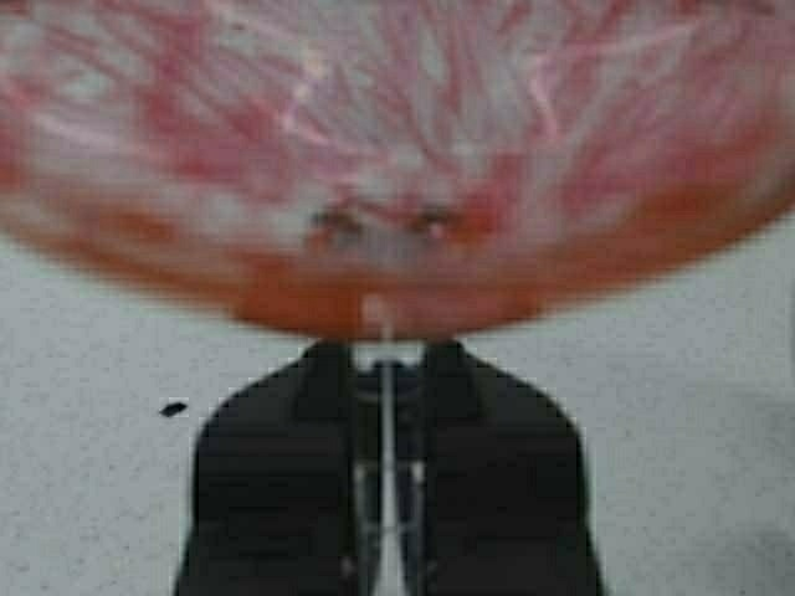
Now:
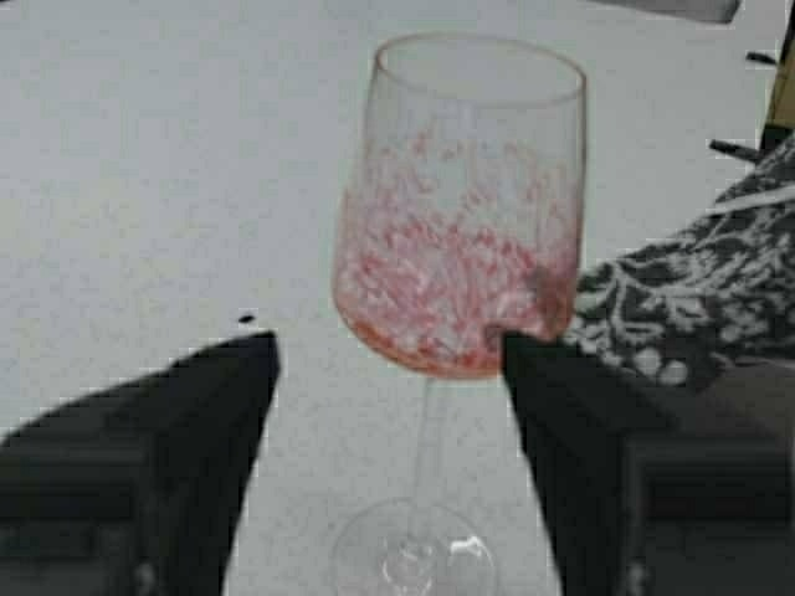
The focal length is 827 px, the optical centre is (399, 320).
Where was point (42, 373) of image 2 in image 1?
out of view
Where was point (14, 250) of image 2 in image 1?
out of view
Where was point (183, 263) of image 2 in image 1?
[81, 322]
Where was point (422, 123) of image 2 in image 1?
out of view
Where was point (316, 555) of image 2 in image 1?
out of view
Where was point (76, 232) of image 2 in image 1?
out of view
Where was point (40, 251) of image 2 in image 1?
out of view
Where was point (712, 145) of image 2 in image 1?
out of view
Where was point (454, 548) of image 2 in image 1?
out of view
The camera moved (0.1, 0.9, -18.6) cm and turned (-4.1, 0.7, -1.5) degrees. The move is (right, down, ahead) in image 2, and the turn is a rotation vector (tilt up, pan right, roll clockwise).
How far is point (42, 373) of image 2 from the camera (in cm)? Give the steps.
In image 1: out of view, so can't triangulate
Estimated depth ≈ 43.5 cm
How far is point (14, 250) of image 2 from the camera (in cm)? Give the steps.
In image 1: out of view, so can't triangulate
Estimated depth ≈ 53.5 cm
